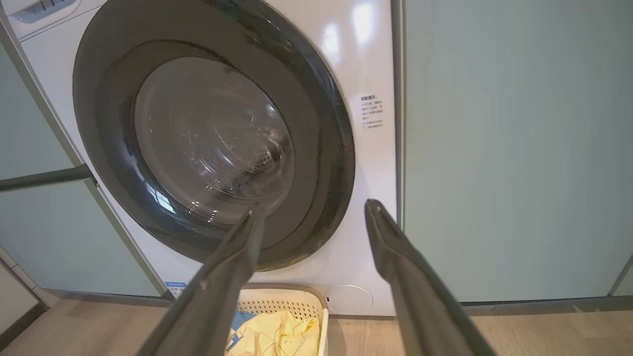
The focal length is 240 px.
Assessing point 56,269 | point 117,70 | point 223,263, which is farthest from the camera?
point 56,269

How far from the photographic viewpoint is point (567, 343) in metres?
0.469

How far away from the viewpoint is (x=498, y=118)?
327mm

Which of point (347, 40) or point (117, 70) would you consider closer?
point (347, 40)

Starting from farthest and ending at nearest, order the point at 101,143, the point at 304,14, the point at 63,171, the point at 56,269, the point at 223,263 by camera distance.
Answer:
the point at 56,269, the point at 63,171, the point at 101,143, the point at 304,14, the point at 223,263

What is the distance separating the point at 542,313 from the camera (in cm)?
53.3

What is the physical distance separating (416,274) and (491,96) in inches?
13.70

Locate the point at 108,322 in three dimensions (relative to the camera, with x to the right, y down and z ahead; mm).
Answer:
(-651, 460, 729)

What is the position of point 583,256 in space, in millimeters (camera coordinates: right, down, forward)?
(498, 148, 418)

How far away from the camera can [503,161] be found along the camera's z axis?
1.161ft

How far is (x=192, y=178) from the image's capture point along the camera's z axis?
46.7 centimetres

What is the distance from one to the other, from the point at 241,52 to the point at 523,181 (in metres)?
0.455

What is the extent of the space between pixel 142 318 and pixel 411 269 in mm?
953

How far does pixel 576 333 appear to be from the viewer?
0.482m

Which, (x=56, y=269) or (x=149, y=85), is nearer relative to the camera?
(x=149, y=85)

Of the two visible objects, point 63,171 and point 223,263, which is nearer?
point 223,263

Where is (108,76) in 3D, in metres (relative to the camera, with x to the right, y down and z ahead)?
(-0.318, -0.155, 0.359)

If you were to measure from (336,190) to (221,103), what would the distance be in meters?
0.229

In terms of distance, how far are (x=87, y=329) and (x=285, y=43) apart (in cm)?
103.0

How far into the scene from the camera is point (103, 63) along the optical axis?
0.349 meters

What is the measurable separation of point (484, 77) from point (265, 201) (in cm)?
38.3

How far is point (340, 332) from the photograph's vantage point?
0.576 meters

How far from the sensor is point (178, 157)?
1.476ft
